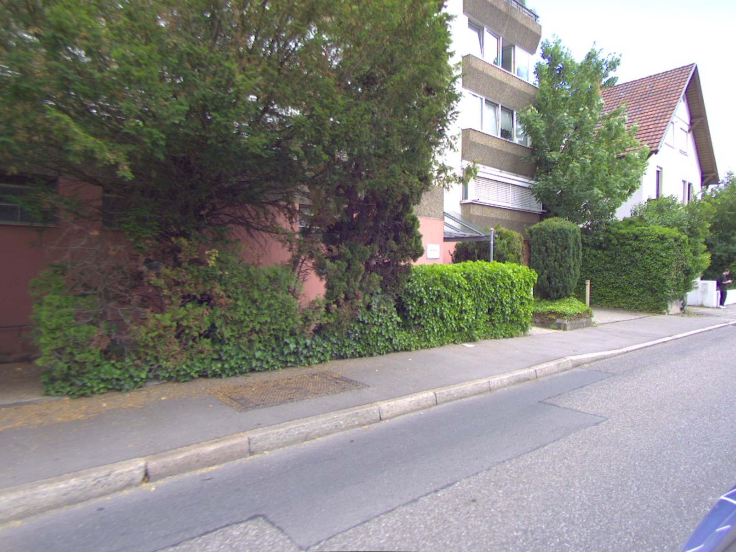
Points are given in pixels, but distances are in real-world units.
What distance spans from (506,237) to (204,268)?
36.6 feet

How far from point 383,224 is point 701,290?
20356 mm

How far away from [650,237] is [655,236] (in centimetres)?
16

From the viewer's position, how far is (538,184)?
18042 mm

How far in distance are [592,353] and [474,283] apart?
95.9 inches

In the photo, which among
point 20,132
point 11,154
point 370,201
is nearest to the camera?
point 20,132

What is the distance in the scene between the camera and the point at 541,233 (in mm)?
12770

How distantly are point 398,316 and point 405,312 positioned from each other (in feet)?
1.84

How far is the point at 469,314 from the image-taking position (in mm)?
9080

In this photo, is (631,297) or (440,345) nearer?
(440,345)

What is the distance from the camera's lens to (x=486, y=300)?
9.48m

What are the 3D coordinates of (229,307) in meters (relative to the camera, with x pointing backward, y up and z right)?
(-5.70, -0.38, -1.72)

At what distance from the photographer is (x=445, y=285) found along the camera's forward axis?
8.45m

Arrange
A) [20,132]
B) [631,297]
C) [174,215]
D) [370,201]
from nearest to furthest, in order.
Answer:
[20,132], [174,215], [370,201], [631,297]

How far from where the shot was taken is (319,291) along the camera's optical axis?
21.5ft

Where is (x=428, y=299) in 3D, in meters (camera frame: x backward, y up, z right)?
(-8.20, -0.40, 1.09)

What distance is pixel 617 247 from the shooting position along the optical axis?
705 inches

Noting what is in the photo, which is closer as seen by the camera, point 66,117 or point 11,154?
point 66,117

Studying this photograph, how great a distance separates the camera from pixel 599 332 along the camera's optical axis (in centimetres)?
1119

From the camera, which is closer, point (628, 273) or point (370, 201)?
point (370, 201)

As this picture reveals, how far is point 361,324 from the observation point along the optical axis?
23.7 ft

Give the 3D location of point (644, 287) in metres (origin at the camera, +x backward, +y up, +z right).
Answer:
(-17.14, -0.42, 10.36)

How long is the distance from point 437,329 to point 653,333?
641cm
